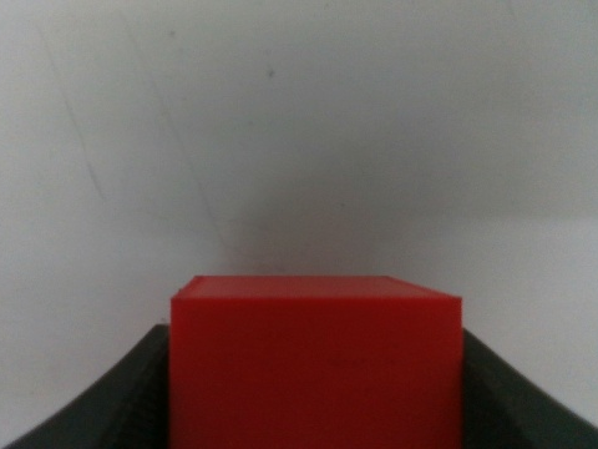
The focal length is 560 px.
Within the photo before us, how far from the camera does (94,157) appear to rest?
147 millimetres

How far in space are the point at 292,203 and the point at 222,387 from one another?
67 mm

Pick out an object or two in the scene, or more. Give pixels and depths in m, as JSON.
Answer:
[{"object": "red cube", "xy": [313, 367], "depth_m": 0.097}]

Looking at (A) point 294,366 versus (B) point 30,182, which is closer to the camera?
(A) point 294,366

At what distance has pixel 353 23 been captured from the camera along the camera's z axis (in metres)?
0.162

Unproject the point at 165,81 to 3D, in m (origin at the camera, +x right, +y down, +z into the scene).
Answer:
(-0.036, -0.039, 0.152)

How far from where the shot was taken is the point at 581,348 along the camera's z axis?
16.1 cm

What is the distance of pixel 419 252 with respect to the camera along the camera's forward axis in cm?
15.8

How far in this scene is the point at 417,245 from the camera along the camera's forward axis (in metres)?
0.158

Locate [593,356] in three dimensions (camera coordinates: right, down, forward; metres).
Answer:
(0.081, 0.036, 0.162)

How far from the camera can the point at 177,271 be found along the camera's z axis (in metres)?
0.147

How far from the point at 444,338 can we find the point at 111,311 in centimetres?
8.5

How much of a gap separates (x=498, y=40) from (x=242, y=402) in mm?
129

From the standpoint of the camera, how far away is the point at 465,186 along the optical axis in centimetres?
16.2

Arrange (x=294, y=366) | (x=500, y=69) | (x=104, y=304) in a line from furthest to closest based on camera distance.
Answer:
1. (x=500, y=69)
2. (x=104, y=304)
3. (x=294, y=366)

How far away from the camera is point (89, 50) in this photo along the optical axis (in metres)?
0.150

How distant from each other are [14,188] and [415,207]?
0.353ft

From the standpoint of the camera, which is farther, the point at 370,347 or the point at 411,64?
the point at 411,64
